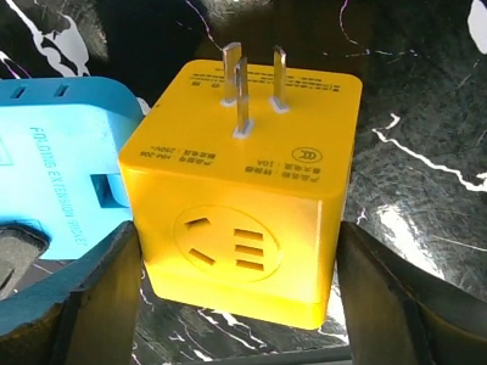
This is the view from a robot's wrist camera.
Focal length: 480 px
(1) Set the gripper width for the yellow cube socket near (236, 163): how wide is it?
[a] 30 millimeters
[b] 57 millimeters
Solution: b
(2) Estimate, in the real 3D scene, the distance from the yellow cube socket near (236, 163) to the blue block near (37, 142).
[a] 66 millimeters
[b] 35 millimeters
[c] 125 millimeters
[d] 18 millimeters
Solution: a
